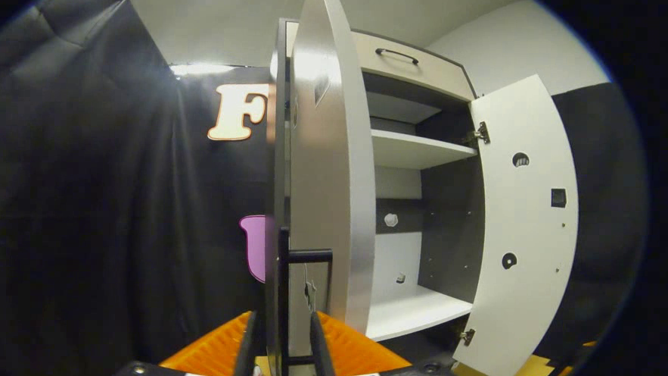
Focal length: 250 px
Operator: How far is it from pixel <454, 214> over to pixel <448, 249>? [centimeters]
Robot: 11.3cm.
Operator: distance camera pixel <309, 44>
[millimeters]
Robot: 218mm.
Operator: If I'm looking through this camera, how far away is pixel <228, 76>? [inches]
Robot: 31.9in.
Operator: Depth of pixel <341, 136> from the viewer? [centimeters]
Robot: 13.4cm.
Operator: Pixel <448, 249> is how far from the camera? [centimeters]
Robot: 62.7cm.
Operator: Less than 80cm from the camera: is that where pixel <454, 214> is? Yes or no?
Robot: Yes.
